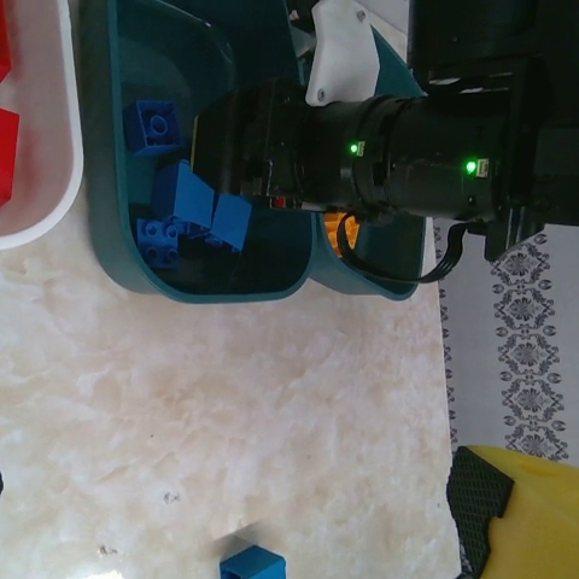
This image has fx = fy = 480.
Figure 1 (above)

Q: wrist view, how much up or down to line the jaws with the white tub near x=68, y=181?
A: Up: 19 mm.
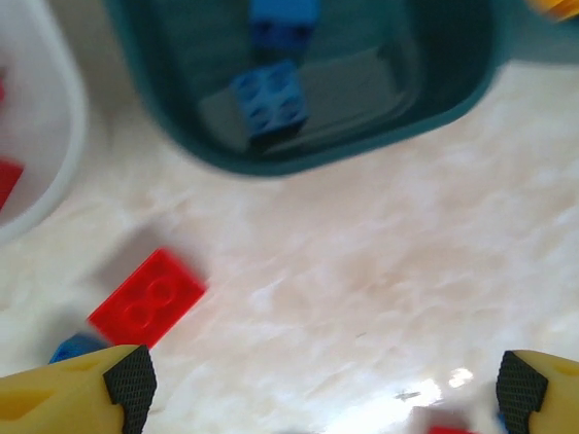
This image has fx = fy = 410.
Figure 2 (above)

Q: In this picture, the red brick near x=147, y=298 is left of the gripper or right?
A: Left.
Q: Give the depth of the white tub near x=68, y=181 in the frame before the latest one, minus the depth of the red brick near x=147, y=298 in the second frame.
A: 36 mm.
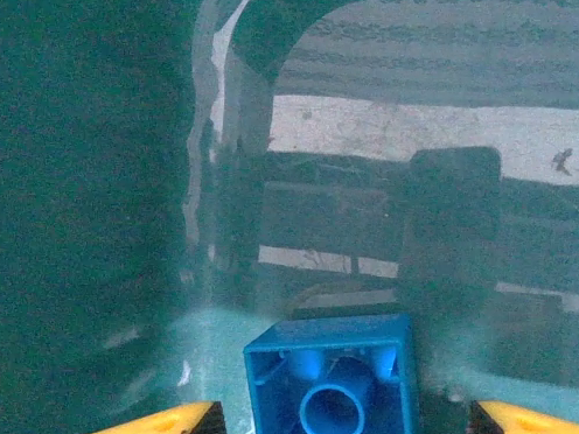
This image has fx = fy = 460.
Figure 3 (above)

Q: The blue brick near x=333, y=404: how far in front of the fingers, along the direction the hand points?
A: 7 mm.
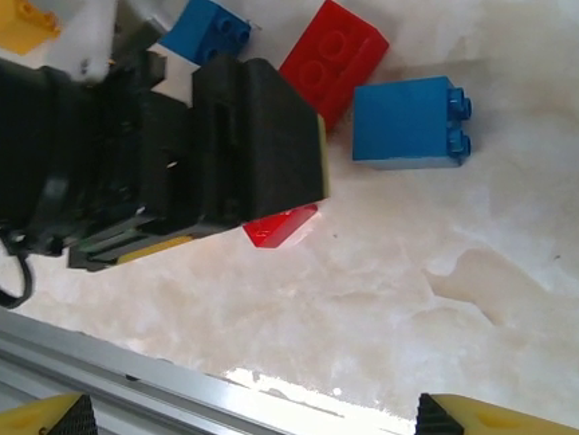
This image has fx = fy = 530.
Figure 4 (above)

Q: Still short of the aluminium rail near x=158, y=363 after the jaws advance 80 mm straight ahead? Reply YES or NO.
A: YES.
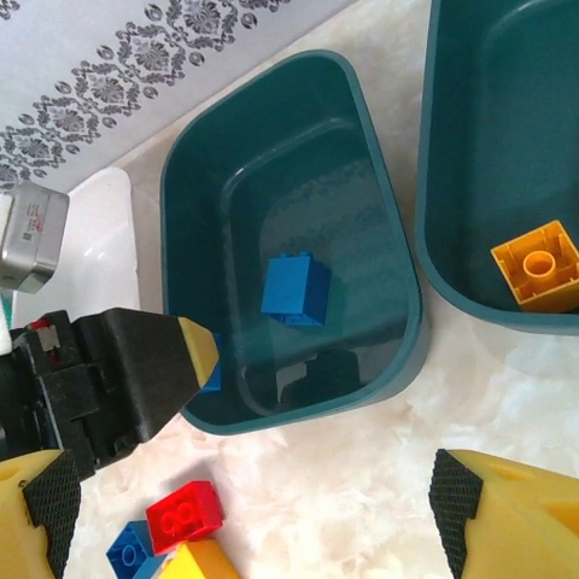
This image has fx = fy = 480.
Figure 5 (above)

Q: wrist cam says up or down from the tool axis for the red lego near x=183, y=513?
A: Down.
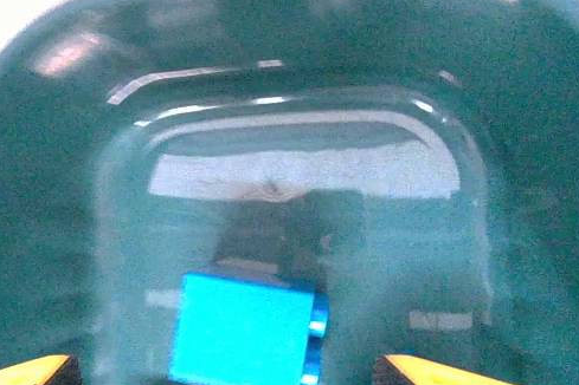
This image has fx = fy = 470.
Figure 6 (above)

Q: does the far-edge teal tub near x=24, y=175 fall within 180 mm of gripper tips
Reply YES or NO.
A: YES.
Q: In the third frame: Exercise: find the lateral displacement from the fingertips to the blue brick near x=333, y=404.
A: Left: 3 mm.
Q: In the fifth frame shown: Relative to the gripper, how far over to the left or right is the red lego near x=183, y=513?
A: Left: 47 mm.
